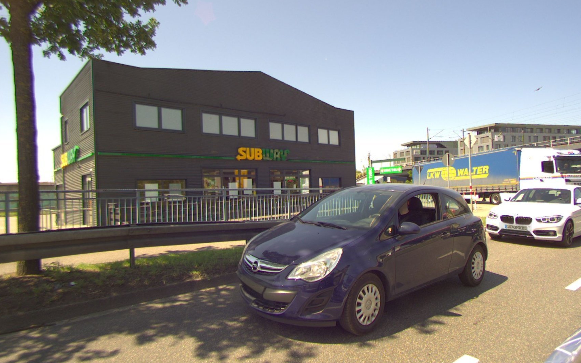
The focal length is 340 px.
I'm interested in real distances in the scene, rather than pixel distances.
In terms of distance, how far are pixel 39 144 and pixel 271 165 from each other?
639 inches

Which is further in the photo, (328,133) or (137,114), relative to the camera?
(328,133)

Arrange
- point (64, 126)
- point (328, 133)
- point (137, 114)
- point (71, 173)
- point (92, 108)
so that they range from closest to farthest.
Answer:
point (92, 108) → point (137, 114) → point (71, 173) → point (64, 126) → point (328, 133)

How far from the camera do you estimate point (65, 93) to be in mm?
18497

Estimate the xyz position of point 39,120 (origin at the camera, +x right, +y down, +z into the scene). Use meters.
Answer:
(-3.34, -0.78, 4.56)

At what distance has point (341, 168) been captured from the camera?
82.3 feet

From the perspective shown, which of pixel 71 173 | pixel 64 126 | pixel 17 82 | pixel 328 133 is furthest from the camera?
pixel 328 133

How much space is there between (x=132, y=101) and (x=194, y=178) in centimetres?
447

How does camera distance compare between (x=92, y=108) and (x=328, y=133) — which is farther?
(x=328, y=133)

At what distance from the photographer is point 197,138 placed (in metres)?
17.5

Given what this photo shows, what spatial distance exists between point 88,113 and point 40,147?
12.0 meters

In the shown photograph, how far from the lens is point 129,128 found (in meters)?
15.2

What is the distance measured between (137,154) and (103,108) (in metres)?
2.26

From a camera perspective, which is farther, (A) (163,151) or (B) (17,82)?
(A) (163,151)

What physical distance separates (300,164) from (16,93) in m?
18.4

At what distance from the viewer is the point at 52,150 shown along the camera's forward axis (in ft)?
72.4

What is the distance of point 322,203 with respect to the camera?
4844 millimetres

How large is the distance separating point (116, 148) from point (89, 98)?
7.70 ft

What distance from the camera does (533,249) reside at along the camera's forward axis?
7318 mm

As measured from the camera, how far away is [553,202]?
8354mm

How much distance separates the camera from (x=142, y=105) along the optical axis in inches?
622

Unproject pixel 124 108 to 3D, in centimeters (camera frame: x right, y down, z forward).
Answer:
(-739, -314, 1520)

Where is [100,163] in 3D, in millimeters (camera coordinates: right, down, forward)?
(-8012, -723, 14418)
